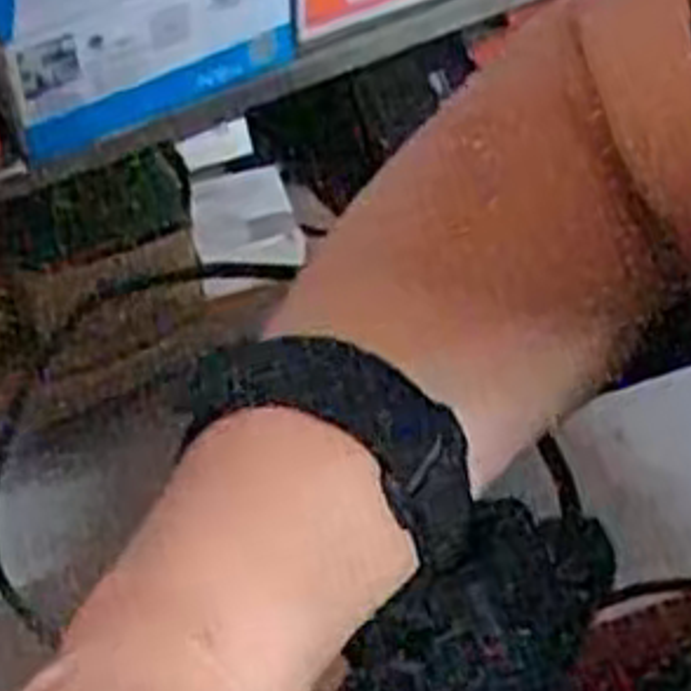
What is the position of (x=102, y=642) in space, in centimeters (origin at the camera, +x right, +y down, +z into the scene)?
(-4.2, 5.1, 25.0)

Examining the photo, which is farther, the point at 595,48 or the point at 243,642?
the point at 595,48

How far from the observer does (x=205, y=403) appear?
30.0cm

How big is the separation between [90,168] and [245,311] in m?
0.208

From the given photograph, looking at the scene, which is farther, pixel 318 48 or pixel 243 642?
pixel 318 48

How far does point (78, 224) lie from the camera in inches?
38.87

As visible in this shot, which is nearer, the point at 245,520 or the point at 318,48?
the point at 245,520

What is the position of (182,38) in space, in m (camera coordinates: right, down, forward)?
(-0.101, -0.190, 0.882)

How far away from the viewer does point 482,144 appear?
0.360 meters

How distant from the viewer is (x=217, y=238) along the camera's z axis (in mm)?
1115

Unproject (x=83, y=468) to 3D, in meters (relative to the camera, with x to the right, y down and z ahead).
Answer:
(-0.196, 0.093, 1.080)

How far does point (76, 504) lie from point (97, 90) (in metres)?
0.347

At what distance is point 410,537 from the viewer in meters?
0.299

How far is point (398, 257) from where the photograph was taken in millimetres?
347

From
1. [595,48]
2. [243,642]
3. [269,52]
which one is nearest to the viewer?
[243,642]

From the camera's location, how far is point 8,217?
3.100 ft

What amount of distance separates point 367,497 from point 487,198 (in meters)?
0.093

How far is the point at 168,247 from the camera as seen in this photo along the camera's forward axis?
1.041 m

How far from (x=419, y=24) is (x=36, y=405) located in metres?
0.391

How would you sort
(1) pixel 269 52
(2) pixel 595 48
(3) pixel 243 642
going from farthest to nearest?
(1) pixel 269 52 → (2) pixel 595 48 → (3) pixel 243 642

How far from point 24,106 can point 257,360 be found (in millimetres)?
599

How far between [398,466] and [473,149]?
0.097 meters

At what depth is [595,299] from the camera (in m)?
0.341
